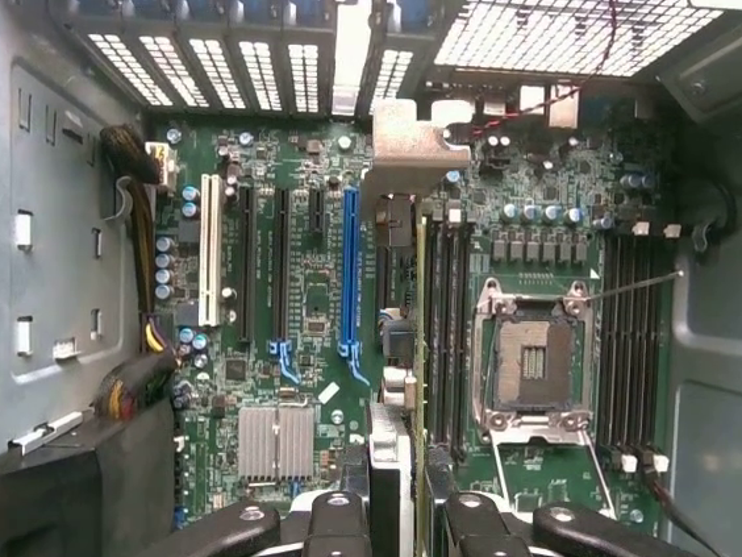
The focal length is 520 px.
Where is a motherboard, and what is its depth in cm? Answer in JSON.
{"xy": [290, 314], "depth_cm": 31.0}
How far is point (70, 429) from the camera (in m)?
0.21
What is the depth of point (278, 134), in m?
0.31
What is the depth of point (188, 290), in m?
0.31
